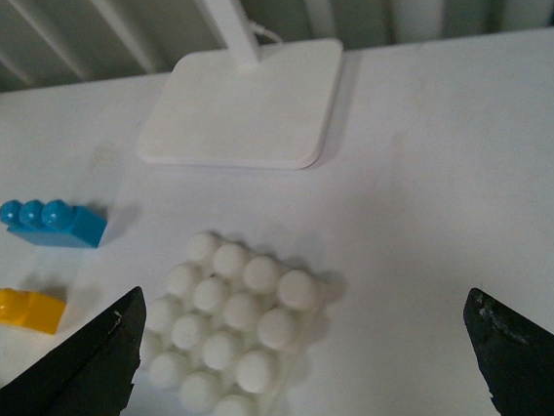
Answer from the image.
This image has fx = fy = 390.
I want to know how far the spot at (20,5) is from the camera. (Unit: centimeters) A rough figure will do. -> 52 centimeters.
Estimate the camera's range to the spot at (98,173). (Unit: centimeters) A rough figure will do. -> 49 centimeters.
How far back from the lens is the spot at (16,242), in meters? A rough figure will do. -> 0.47 meters.
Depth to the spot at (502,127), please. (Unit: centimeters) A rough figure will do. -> 34 centimeters.
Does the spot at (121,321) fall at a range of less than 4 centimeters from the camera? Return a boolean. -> False
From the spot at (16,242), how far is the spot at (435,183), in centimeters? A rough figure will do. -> 49 centimeters.
